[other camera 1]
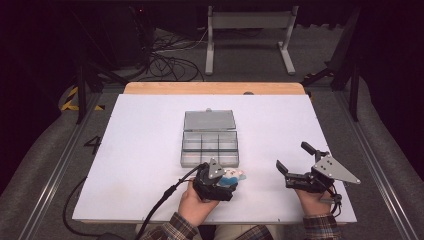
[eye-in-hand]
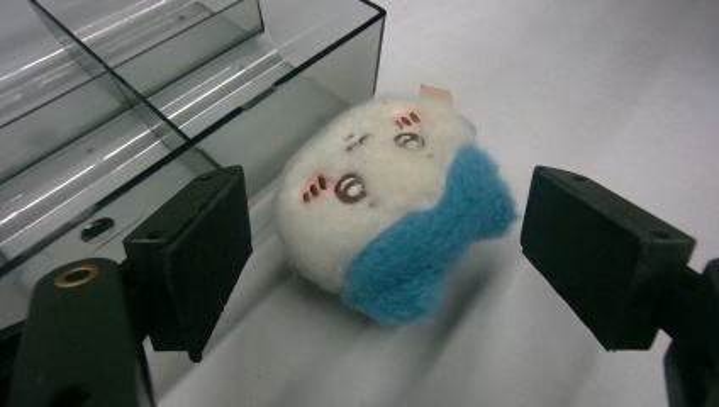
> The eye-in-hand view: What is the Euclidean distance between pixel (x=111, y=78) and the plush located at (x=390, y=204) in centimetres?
About 10.4 centimetres.
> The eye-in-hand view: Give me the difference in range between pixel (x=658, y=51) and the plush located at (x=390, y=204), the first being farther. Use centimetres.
Depth difference is 8.0 centimetres.
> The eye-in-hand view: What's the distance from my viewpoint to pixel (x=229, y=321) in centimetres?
Its depth is about 10.4 centimetres.
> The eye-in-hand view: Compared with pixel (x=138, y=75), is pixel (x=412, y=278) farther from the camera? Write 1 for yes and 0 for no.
0
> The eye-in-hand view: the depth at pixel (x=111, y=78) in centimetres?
About 12.1 centimetres.
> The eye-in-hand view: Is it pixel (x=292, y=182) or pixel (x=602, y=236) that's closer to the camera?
Pixel (x=602, y=236) is nearer.
